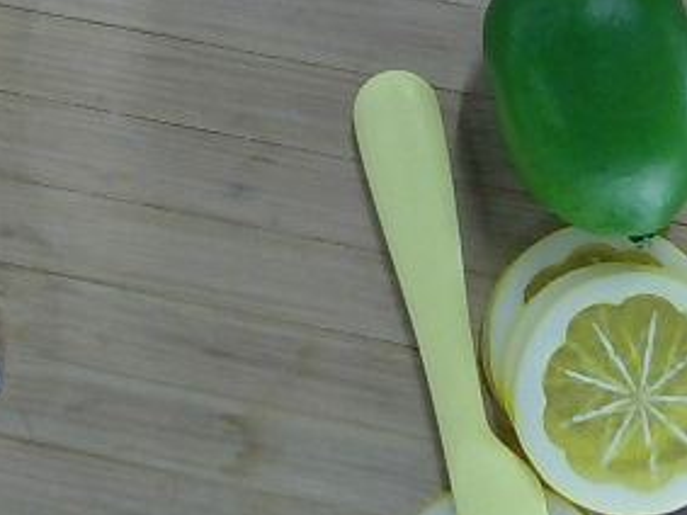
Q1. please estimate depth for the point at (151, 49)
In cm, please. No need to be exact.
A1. The depth is 29 cm.

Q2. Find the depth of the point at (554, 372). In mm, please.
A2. Its depth is about 273 mm.

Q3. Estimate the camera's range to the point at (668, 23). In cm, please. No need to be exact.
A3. Looks like 24 cm.

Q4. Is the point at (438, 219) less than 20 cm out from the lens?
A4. No.

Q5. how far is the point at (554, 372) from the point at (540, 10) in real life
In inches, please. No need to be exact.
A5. Close to 3 in.

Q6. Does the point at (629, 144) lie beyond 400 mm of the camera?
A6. No.

